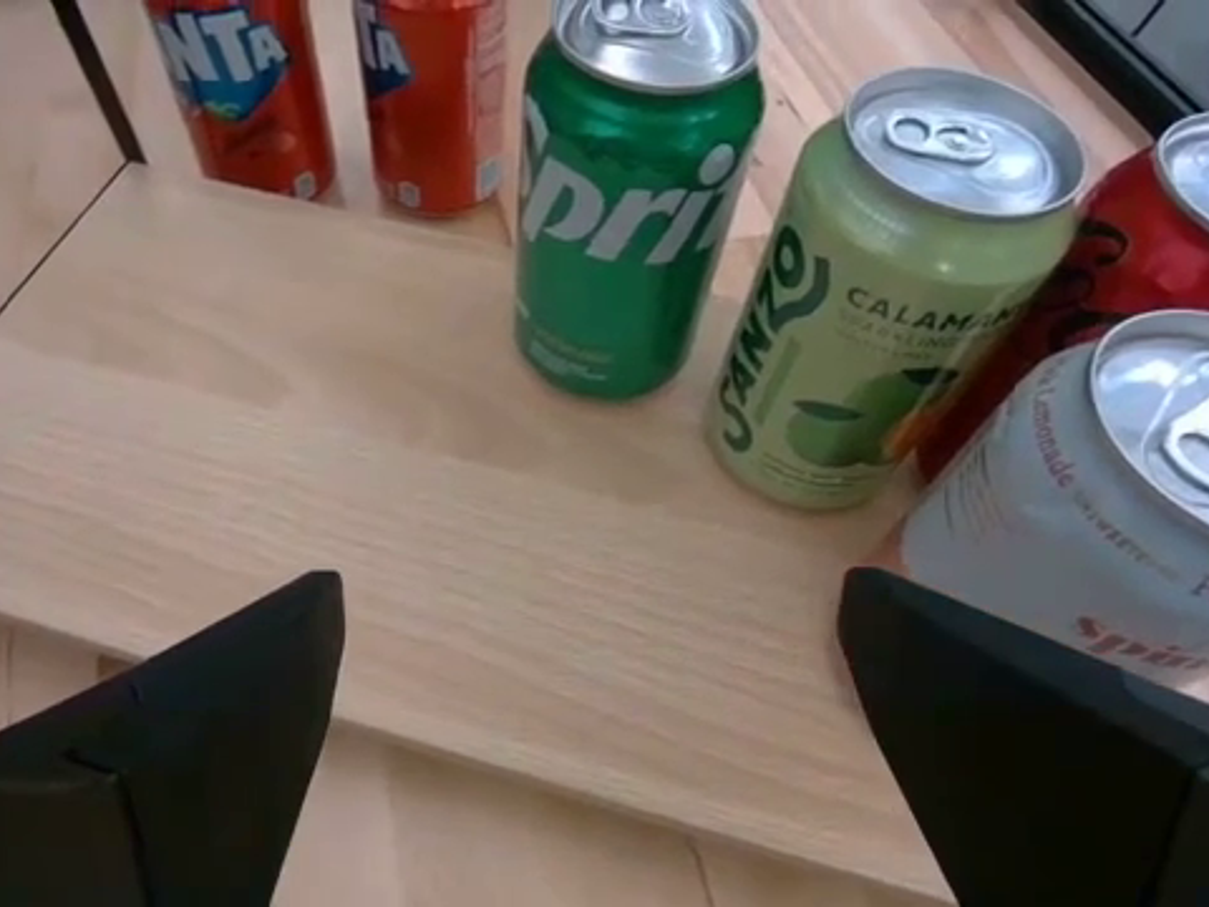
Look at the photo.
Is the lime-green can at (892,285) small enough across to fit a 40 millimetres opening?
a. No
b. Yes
a.
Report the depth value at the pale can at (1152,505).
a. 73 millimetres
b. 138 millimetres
b.
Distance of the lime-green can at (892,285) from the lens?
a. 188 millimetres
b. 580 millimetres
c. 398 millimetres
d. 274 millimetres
a.
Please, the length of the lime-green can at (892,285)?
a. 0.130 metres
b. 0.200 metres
a.
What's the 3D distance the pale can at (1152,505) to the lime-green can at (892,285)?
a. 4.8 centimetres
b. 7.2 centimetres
b.
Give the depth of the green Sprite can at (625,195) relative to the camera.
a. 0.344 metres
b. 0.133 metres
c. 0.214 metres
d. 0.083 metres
c.
